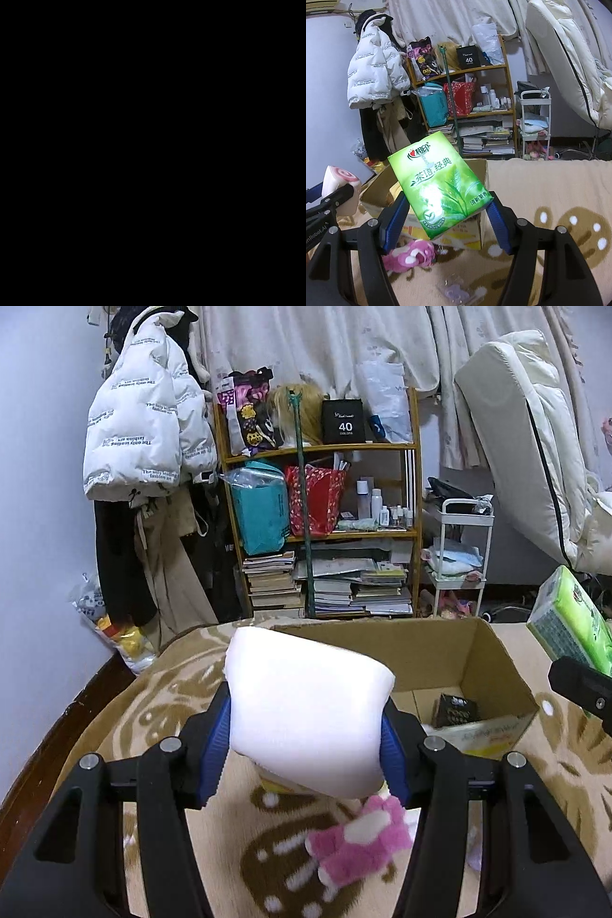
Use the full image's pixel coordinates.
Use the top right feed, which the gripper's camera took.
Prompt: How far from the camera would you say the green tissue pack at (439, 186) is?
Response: about 10.1 centimeters

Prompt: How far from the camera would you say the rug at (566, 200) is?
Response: about 26.5 centimeters

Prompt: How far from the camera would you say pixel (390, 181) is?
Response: about 33.9 centimeters

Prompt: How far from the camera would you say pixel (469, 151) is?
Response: about 114.3 centimeters

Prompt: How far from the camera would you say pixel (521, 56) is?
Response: about 91.7 centimeters

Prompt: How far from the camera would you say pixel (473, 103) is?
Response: about 103.4 centimeters

